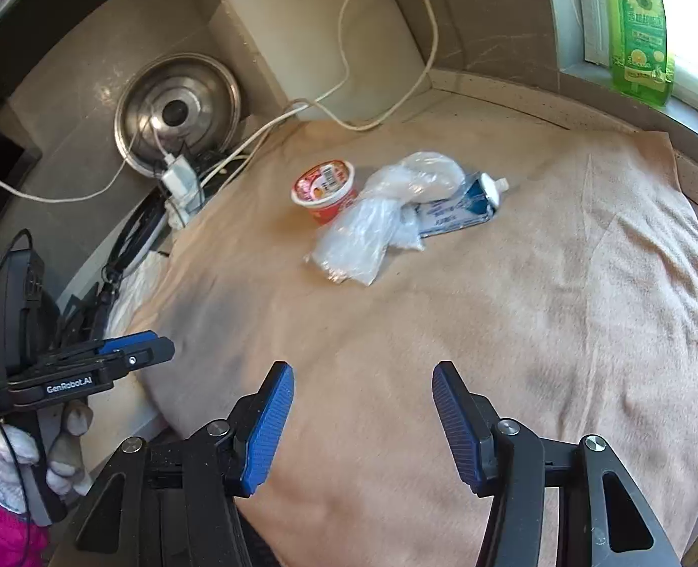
Q: Figure out whether the surface at x=255, y=117 or the surface at x=293, y=357 is nearer the camera.
A: The closer one is the surface at x=293, y=357.
Q: whether the surface at x=287, y=64 is farther from the viewer than the surface at x=612, y=418
Yes or no?
A: Yes
Q: Which object has the greater depth, the surface at x=288, y=218 or the surface at x=397, y=310?
A: Looks like the surface at x=288, y=218.
Q: How far from the camera would you say the surface at x=267, y=198 is?
A: Depth: 425 millimeters.
